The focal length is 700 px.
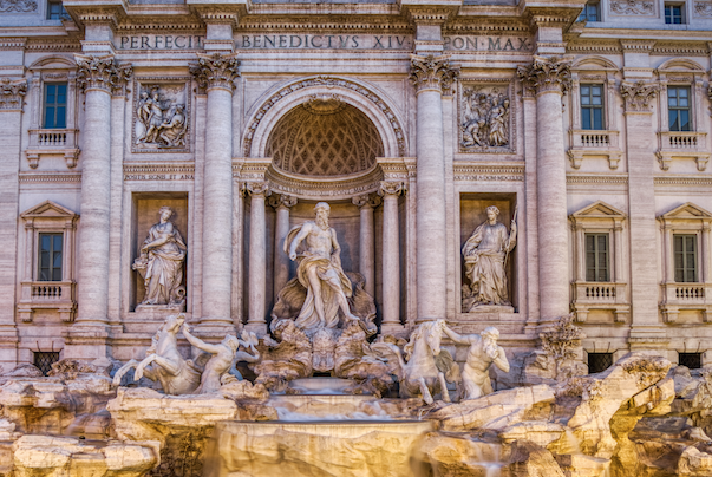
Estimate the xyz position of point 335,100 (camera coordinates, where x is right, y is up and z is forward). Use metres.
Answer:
(-0.66, 3.92, 21.26)

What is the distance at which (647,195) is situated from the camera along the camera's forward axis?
22.3 meters

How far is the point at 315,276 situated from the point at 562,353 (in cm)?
704

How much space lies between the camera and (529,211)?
21.0m

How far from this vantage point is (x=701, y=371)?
17.2 meters

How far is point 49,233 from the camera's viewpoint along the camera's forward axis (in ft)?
69.2

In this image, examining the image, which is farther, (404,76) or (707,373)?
(404,76)

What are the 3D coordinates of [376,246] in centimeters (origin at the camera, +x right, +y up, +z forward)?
(56, -33, 2160)

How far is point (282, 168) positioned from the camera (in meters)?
22.0

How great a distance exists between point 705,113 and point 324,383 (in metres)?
15.2

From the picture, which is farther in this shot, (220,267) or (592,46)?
(592,46)

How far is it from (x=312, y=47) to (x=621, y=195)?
410 inches

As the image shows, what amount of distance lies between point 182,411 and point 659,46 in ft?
61.2

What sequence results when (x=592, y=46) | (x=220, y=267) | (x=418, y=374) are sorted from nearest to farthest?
(x=418, y=374), (x=220, y=267), (x=592, y=46)

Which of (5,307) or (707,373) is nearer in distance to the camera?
(707,373)

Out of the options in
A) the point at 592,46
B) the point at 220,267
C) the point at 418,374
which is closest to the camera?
the point at 418,374

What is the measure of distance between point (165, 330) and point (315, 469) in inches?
210

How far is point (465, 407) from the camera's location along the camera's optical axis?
13.3 meters

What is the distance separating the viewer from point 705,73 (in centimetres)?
2320

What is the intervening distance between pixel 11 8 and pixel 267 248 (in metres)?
11.0

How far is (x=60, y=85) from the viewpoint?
22.0 m

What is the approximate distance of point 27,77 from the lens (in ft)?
71.5

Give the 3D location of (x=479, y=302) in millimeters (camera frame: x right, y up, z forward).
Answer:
(3562, -1962, 20514)
